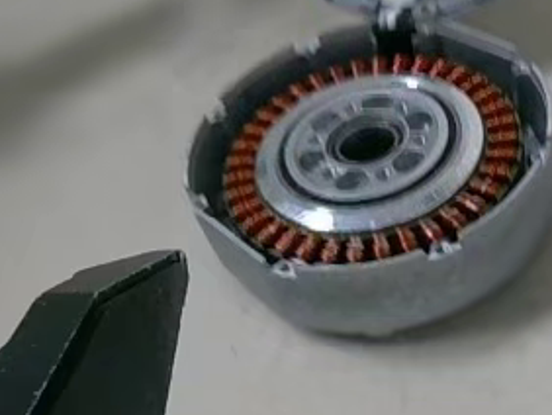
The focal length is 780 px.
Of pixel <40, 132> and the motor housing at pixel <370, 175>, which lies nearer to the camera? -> the motor housing at pixel <370, 175>
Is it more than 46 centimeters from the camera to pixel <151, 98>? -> no
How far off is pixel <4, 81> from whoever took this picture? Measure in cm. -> 31.3 centimeters
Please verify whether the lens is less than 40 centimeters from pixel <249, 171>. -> yes
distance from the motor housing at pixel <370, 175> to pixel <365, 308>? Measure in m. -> 0.034 meters
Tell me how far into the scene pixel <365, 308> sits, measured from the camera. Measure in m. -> 0.170 meters
